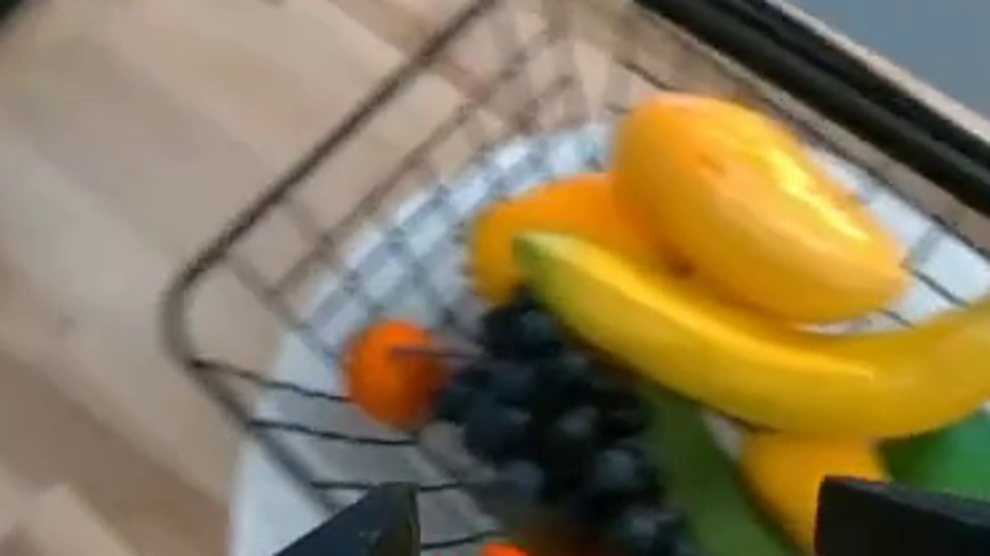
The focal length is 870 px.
Estimate the distance from the fingertips to the cucumber at x=743, y=549. In centimetres, please. 23.0 cm
